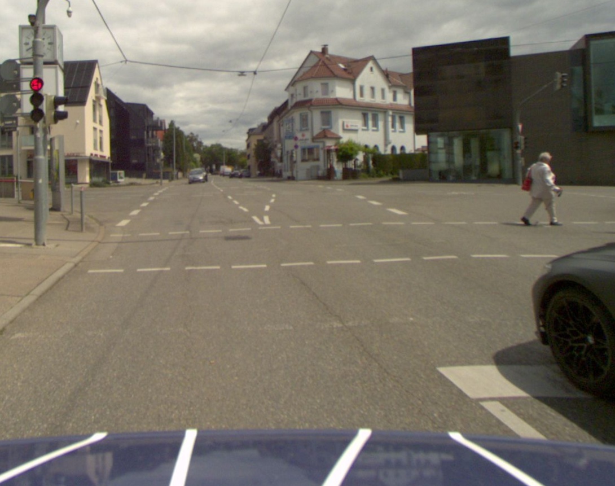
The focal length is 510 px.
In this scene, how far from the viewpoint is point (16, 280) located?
679 cm

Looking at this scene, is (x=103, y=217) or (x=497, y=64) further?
(x=497, y=64)

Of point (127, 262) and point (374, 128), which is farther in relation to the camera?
point (374, 128)

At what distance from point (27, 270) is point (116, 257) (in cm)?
190

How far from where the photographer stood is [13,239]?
10.2 meters

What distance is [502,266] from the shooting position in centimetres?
861

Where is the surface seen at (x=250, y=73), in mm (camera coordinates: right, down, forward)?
(-3498, -10160, 30018)

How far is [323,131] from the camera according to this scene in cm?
5138

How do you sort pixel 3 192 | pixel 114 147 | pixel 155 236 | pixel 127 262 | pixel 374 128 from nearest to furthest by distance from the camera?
pixel 127 262 → pixel 155 236 → pixel 3 192 → pixel 374 128 → pixel 114 147

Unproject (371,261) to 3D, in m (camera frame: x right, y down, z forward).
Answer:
(0.94, 0.25, 8.96)

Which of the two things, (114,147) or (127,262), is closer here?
(127,262)

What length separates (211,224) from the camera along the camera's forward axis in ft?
44.9

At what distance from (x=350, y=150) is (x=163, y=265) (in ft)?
135

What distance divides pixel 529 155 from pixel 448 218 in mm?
26110

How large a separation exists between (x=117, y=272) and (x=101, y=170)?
45.9m

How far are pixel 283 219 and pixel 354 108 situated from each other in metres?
40.9

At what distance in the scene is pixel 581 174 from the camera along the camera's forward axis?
3779 centimetres

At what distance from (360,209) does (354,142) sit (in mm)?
36440

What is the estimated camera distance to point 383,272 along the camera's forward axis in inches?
320

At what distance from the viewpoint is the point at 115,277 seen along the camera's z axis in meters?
7.52

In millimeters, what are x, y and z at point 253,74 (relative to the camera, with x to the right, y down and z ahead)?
(-3311, -10145, 30045)

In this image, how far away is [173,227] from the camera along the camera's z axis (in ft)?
43.0

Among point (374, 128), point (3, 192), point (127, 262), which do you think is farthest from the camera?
point (374, 128)
